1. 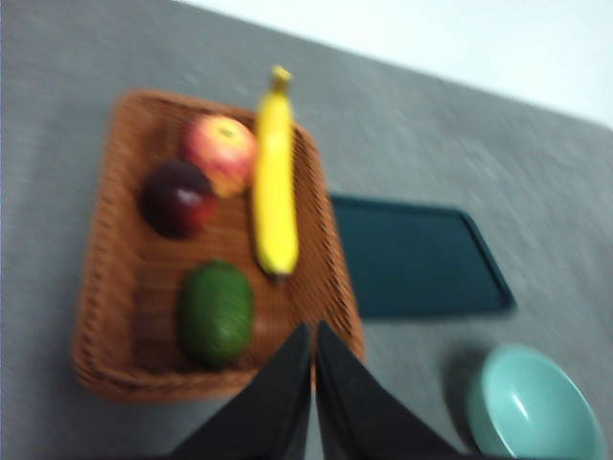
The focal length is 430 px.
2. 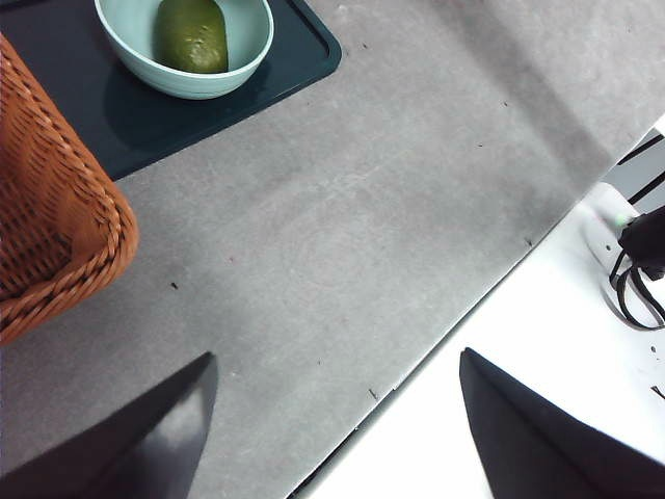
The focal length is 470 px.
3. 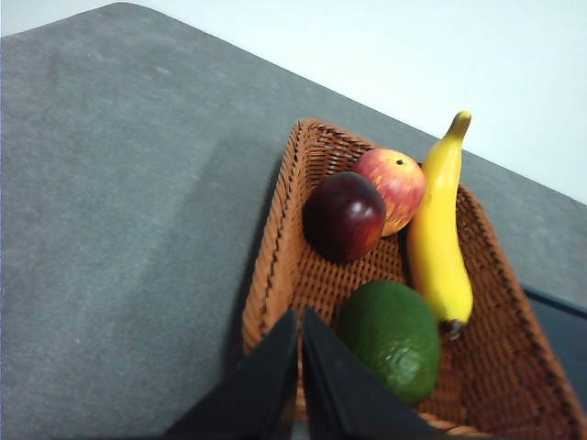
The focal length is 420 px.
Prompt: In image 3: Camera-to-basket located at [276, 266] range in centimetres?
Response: 22.0 cm.

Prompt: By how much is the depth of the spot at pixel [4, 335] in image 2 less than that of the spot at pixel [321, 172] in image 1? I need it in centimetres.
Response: 22.7 cm.

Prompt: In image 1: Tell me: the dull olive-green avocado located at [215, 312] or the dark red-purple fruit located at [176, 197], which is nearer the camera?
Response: The dull olive-green avocado.

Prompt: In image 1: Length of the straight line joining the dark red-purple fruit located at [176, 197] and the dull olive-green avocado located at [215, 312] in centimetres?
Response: 10.5 cm.

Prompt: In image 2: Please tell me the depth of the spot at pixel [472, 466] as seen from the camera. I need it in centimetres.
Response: 34.3 cm.

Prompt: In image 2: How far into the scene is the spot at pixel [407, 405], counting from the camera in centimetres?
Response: 34.3 cm.

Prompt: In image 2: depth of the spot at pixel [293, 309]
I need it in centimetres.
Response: 34.1 cm.

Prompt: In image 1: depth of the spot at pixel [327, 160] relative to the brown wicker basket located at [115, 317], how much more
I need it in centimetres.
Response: 26.2 cm.

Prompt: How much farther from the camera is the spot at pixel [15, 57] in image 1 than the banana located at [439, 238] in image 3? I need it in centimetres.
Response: 11.5 cm.

